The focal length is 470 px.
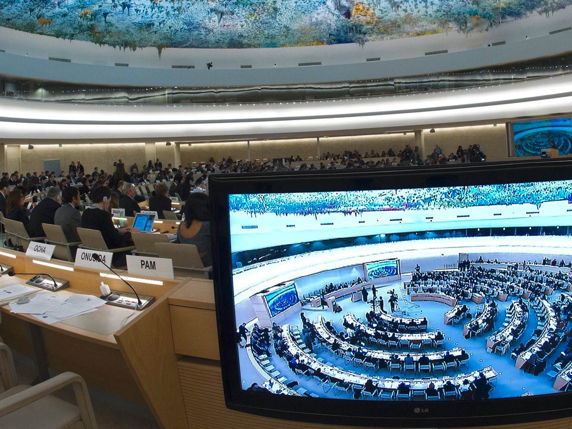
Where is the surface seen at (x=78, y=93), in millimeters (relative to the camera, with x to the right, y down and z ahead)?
(-7700, -4546, 18223)

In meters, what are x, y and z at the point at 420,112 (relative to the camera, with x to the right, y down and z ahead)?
(6.01, -4.52, 20.37)

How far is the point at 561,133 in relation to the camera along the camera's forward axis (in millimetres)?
18415

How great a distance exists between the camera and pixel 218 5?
20.6m

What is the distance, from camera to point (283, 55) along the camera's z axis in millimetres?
22615

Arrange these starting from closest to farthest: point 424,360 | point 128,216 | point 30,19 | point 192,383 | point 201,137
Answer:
point 424,360 < point 192,383 < point 128,216 < point 30,19 < point 201,137

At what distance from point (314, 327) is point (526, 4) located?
22.0 m

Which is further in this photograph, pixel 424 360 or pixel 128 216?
pixel 128 216

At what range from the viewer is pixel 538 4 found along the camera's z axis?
1852 cm

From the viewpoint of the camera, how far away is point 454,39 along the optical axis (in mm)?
21208

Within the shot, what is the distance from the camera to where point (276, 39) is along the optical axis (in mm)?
22186

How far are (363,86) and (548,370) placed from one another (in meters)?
20.2

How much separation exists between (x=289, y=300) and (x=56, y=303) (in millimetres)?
1948

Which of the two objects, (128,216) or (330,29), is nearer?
(128,216)

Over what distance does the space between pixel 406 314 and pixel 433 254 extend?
0.20 metres

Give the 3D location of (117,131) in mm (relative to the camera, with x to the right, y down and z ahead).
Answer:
(-6767, -3381, 19604)

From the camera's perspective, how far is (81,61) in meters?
20.3

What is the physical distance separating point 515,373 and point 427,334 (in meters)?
0.29

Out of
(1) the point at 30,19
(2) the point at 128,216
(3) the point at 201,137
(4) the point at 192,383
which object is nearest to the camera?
(4) the point at 192,383

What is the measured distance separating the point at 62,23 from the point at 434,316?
21.3m

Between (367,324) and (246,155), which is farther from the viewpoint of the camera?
(246,155)

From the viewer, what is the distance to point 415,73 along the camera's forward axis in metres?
19.7

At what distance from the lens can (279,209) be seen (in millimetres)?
1426
